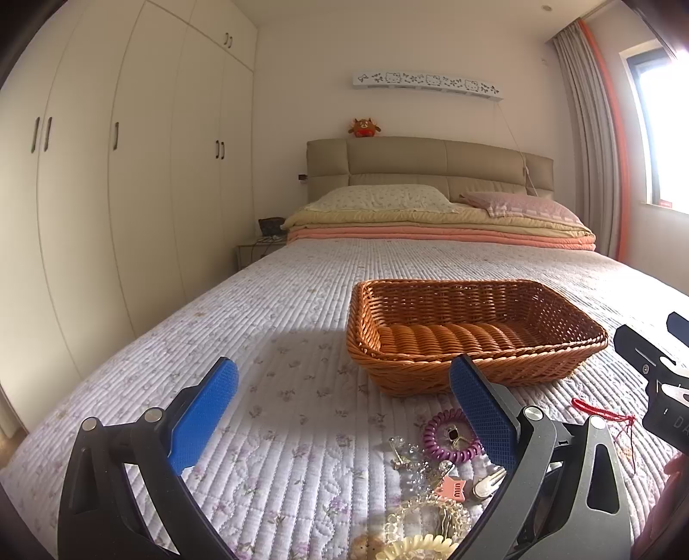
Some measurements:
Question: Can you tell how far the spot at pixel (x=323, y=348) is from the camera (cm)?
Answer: 31.7

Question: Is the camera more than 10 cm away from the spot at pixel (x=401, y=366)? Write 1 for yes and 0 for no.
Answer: 1

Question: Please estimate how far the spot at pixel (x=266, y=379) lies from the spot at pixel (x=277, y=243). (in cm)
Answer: 150.4

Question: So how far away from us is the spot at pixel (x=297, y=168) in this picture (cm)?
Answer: 185.0

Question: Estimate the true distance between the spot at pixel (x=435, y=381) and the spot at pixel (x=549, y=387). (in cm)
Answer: 14.6

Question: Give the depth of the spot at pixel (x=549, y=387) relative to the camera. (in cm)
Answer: 20.6

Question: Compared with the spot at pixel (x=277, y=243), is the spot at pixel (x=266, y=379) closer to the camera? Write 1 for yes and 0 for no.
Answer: 1

